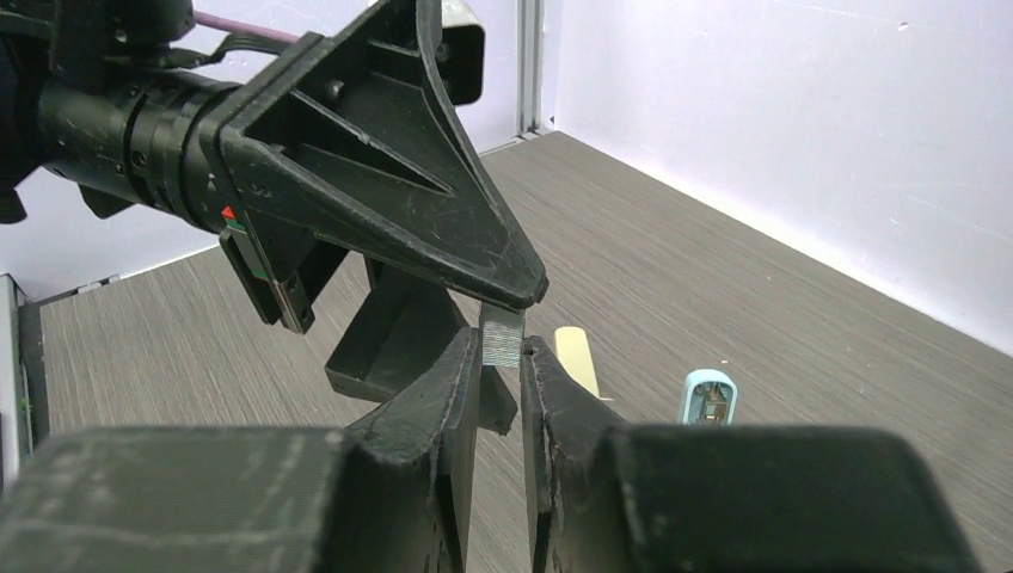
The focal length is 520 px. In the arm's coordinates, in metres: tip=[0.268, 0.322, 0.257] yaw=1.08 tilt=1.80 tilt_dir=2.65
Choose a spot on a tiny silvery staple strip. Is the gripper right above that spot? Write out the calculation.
Tiny silvery staple strip: at (501, 322)
Spot straight below the gripper: (498, 346)
Gap right in the picture ≈ 0.000 m
Gap up in the picture ≈ -0.004 m
Picture right, in the arm's axes = (cos(yaw), sin(yaw)) = (cos(1.08), sin(1.08)) = (0.471, 0.882)
Picture up, in the arm's axes = (-sin(yaw), cos(yaw)) = (-0.882, 0.471)
Move = gap right × picture right + gap up × picture up = 0.000 × (0.471, 0.882) + (-0.004) × (-0.882, 0.471) = (0.004, -0.002) m
Goal = tip + move = (0.268, 0.322) + (0.004, -0.002) = (0.272, 0.320) m
Distance to move = √(0.004² + (-0.002)²) = 0.004 m
Lined up (within 0.02 m)? 0.004 < 0.02, so yes
